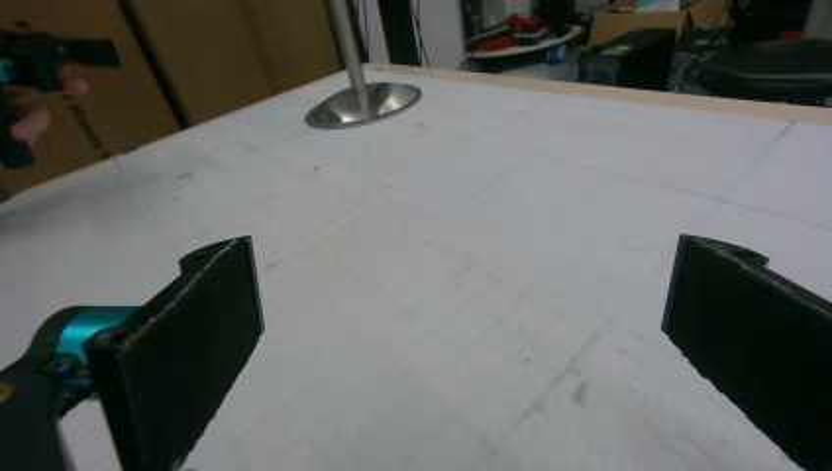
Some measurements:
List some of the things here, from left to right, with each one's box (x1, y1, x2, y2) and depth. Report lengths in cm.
cardboard box: [0, 0, 179, 194]; 162.8 cm
cardboard box: [124, 0, 339, 126]; 168.9 cm
round metal stand: [306, 0, 422, 130]; 51.3 cm
black box: [579, 27, 675, 90]; 154.1 cm
black stool: [699, 39, 832, 104]; 87.8 cm

